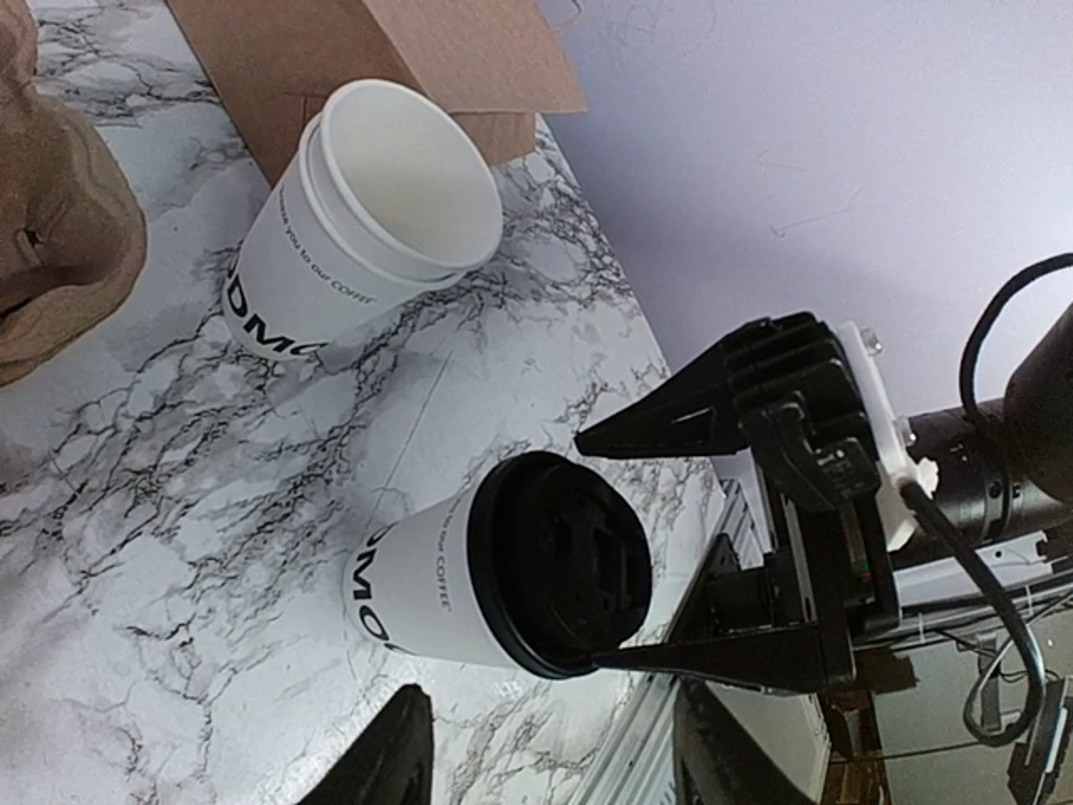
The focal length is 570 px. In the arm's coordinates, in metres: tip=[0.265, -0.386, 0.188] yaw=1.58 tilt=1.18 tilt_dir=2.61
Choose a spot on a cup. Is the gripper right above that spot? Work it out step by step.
Cup: pixel (386, 244)
Going straight down, the gripper lands at: (219, 673)
Error right in the picture ≈ -0.018 m (as if seen from straight overhead; perspective puts the point's pixel right of the landing spot)
Error up in the picture ≈ 0.135 m
Picture right, in the arm's axes = (cos(yaw), sin(yaw)) = (cos(1.58), sin(1.58)) = (-0.009, 1.000)
Picture up, in the arm's axes = (-sin(yaw), cos(yaw)) = (-1.000, -0.009)
Move = error right · picture right + error up · picture up = -0.018 · (-0.009, 1.000) + 0.135 · (-1.000, -0.009) = (-0.135, -0.019) m
New position = tip + move = (0.265, -0.386) + (-0.135, -0.019) = (0.130, -0.405) m
Distance to move = √((-0.135)² + (-0.019)²) = 0.136 m
Lined up (within 0.02 m)? 0.136 ≥ 0.02, so no
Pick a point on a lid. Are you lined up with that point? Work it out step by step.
Lid: pixel (560, 535)
Going straight down, the gripper lands at: (219, 673)
Error right in the picture ≈ 0.072 m
Error up in the picture ≈ 0.058 m
Picture right, in the arm's axes = (cos(yaw), sin(yaw)) = (cos(1.58), sin(1.58)) = (-0.009, 1.000)
Picture up, in the arm's axes = (-sin(yaw), cos(yaw)) = (-1.000, -0.009)
Move = error right · picture right + error up · picture up = 0.072 · (-0.009, 1.000) + 0.058 · (-1.000, -0.009) = (-0.059, 0.071) m
New position = tip + move = (0.265, -0.386) + (-0.059, 0.071) = (0.206, -0.315) m
Distance to move = √((-0.059)² + 0.071²) = 0.092 m
Lined up (within 0.02 m)? 0.092 ≥ 0.02, so no
